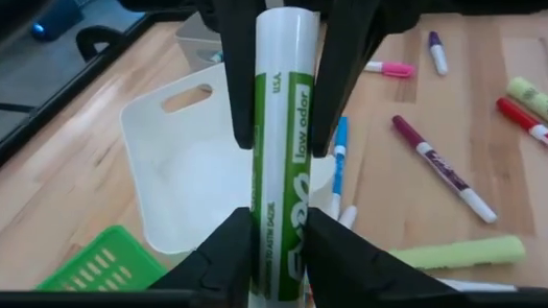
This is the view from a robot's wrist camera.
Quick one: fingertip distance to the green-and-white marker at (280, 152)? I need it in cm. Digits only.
2.9
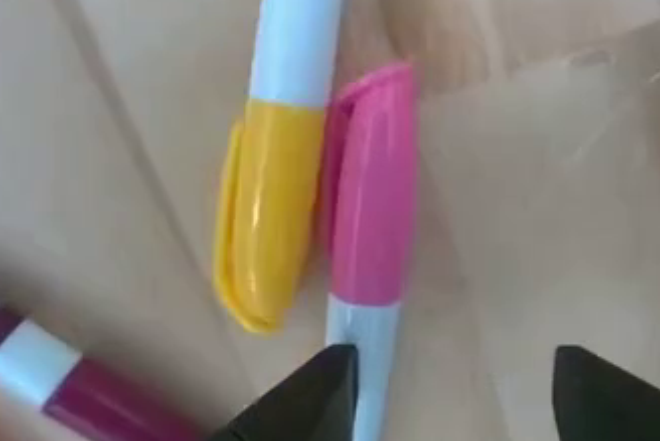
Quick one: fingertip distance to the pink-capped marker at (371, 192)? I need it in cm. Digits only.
3.2
